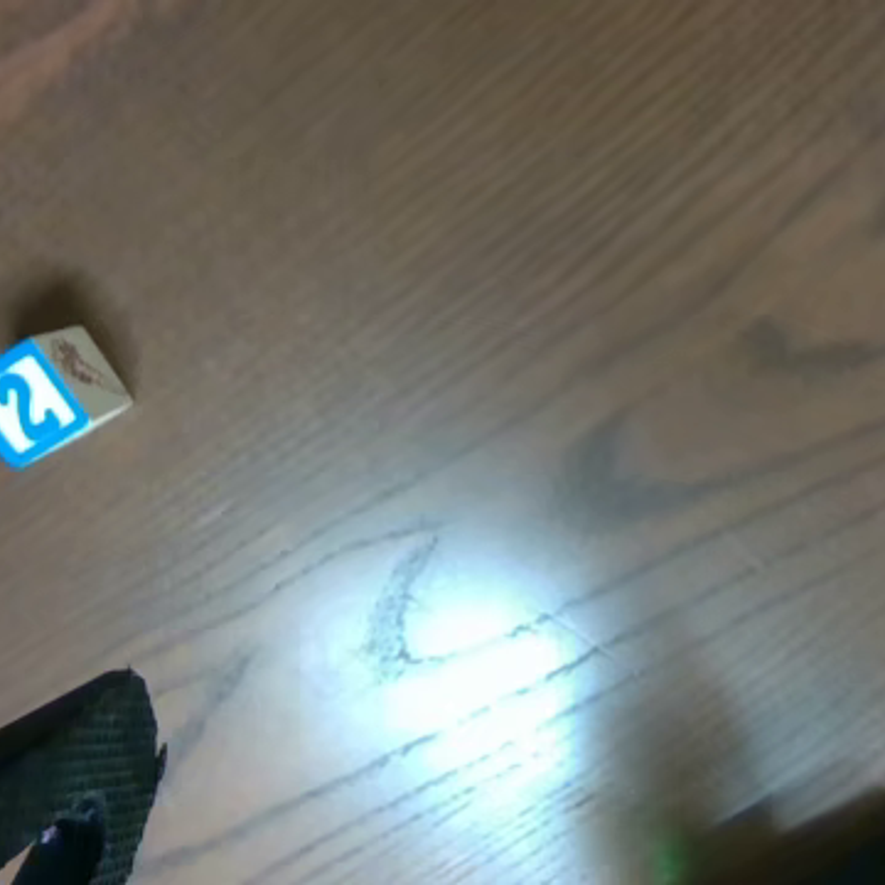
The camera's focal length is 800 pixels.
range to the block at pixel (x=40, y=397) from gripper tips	20.3 cm
